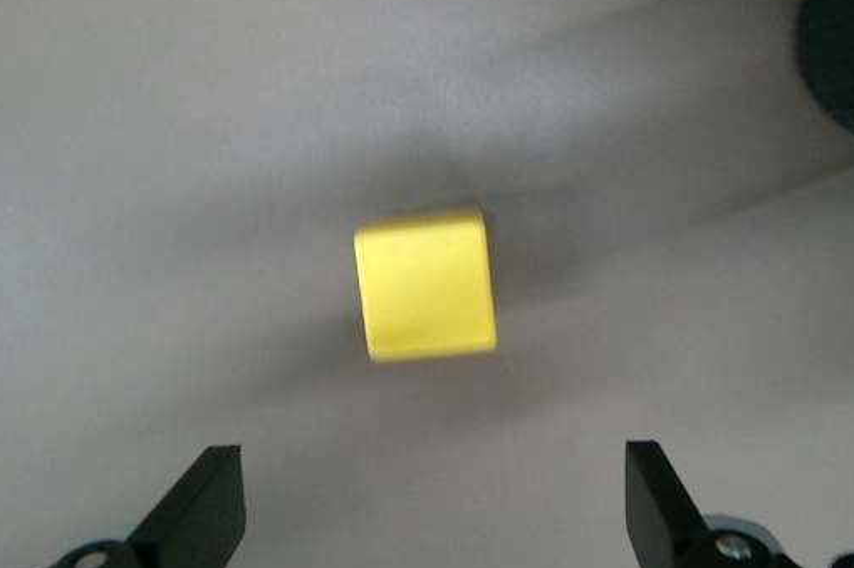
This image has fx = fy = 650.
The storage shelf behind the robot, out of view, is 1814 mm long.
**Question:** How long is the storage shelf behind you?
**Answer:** The storage shelf is 1814 mm long.

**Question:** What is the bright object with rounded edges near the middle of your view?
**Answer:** A yellow block

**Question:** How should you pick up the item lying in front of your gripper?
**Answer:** I should centre my open fingers over it, line them up with two opposite flat sides, and close gently.

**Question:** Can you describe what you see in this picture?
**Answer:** A yellow block sits on a plain grey surface between the tips of my two black gripper fingers, with part of a dark rounded object in the top right corner.

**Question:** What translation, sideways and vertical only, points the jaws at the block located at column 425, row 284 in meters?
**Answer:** Roughly 0.008 m left and 0.026 m up.

